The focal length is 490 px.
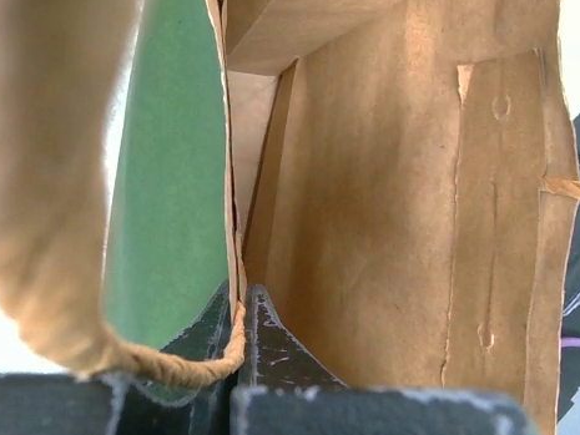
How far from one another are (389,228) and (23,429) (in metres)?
0.201

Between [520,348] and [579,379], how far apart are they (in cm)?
30.1

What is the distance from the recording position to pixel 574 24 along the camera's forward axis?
39.7 cm

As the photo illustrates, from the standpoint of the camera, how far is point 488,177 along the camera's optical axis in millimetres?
189

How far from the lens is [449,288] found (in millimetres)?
196

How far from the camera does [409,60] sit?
0.725 ft

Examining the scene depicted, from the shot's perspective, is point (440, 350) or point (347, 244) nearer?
point (440, 350)

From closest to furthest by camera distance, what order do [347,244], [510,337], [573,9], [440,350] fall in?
[510,337]
[440,350]
[347,244]
[573,9]

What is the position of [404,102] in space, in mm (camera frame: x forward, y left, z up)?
(223, -51, 51)

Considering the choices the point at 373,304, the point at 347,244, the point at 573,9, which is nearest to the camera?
the point at 373,304

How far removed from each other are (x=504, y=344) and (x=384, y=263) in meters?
0.062

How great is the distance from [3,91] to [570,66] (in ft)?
1.436

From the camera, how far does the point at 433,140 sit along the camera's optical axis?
209 millimetres

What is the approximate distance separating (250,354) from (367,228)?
0.496 ft

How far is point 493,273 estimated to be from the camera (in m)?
0.182

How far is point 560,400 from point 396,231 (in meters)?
0.301

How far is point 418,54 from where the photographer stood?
217 mm

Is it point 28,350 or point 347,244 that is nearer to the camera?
point 347,244

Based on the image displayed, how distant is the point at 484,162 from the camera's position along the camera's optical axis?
191 mm

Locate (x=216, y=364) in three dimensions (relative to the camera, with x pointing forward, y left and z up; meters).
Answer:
(0.083, 0.013, -0.025)

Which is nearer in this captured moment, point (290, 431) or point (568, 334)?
point (290, 431)

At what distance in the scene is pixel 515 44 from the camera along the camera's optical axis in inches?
7.19

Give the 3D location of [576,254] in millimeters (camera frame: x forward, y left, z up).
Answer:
(405, -233, -31)
